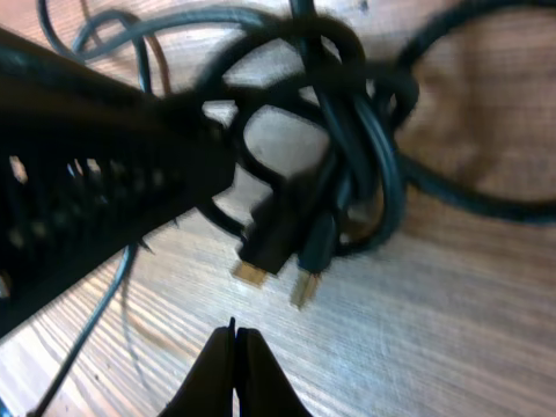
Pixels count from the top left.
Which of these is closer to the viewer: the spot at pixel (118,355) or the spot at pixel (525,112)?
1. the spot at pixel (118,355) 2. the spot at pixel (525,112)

2. the spot at pixel (525,112)

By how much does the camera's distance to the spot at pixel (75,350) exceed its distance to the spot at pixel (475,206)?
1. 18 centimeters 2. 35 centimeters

1. 18 centimeters

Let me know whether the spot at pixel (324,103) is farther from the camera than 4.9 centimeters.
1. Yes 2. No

1. Yes

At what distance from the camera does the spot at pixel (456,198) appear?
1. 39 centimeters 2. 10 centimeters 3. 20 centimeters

2. 10 centimeters

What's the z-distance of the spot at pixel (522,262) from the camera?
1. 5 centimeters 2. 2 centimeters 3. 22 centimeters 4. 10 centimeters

4. 10 centimeters

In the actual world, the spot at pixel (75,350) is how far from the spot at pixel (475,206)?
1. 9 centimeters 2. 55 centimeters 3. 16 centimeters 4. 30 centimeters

4. 30 centimeters

